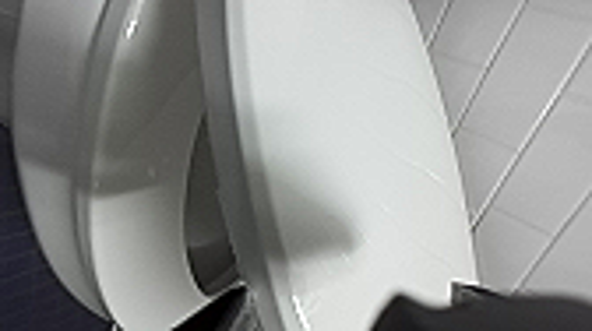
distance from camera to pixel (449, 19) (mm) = 415
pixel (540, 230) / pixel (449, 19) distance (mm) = 303
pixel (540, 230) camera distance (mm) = 409
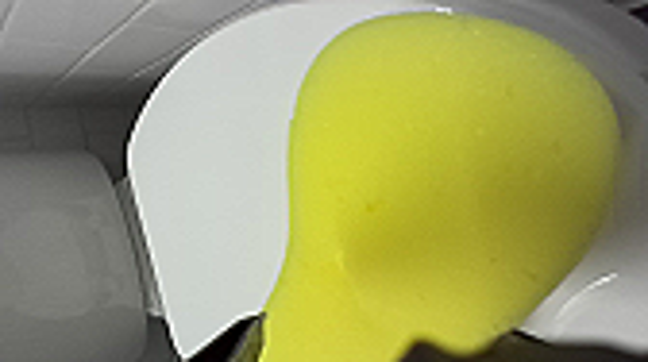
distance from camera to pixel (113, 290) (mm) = 393
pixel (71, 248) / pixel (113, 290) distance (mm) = 67
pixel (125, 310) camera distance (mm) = 398
